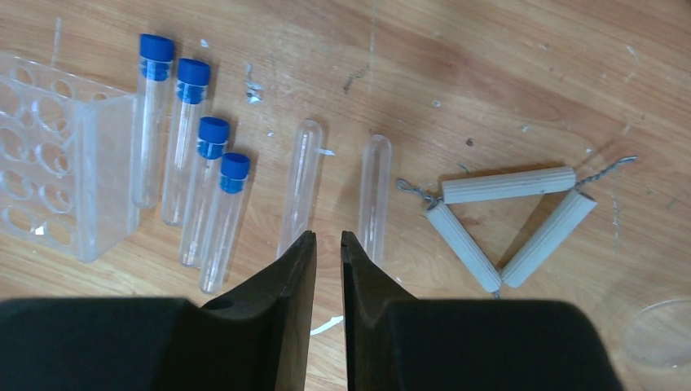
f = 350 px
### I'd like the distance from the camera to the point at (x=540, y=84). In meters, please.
0.142 m.

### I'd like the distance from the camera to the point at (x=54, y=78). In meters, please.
0.162 m.

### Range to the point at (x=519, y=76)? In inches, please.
5.6 in.

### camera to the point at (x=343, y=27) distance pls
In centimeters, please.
14.3 cm.

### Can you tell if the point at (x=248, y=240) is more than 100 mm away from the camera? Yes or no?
Yes.

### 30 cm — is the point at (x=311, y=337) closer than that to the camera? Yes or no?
Yes.

